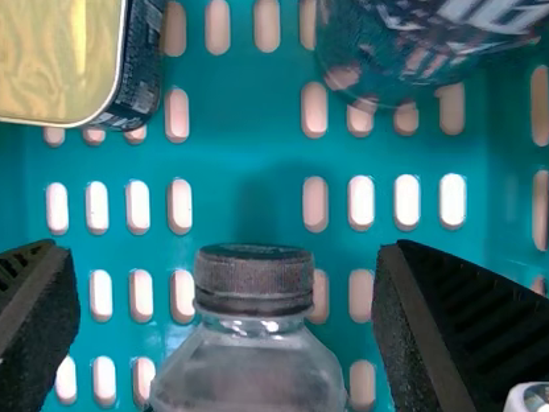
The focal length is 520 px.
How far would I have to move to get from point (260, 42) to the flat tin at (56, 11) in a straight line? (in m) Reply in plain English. The straight-line distance between point (260, 42) and the flat tin at (56, 11) is 0.080 metres.
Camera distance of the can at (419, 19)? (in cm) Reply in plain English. The distance from the camera to the can at (419, 19) is 9.3 centimetres.
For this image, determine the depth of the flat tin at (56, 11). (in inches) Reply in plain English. The flat tin at (56, 11) has a depth from the camera of 6.4 inches.
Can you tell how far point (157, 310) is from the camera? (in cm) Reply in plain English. Point (157, 310) sits 21.8 centimetres from the camera.
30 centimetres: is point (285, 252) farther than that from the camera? No
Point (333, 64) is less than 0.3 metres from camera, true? Yes
